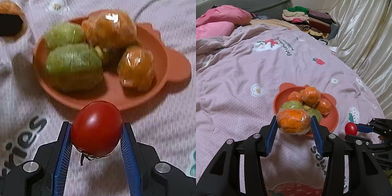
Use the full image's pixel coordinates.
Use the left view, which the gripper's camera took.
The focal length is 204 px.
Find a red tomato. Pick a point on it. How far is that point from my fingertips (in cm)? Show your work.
Where the fingertips would meet: pixel (97, 134), depth: about 12.9 cm
Red tomato: pixel (97, 127), depth: about 10.4 cm
Ahead = object depth - fingertip depth = 10.4 - 12.9 = -2.5 cm
Right of the fingertips: about 0.0 cm
Down from the fingertips: about -1.1 cm
Distance = sqrt(ahead^2 + right^2 + down^2) = sqrt((-2.5)^2 + 0.0^2 + (-1.1)^2) = 2.7 cm
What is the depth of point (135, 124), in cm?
16.2
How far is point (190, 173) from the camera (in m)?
0.131
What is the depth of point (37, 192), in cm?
6.6
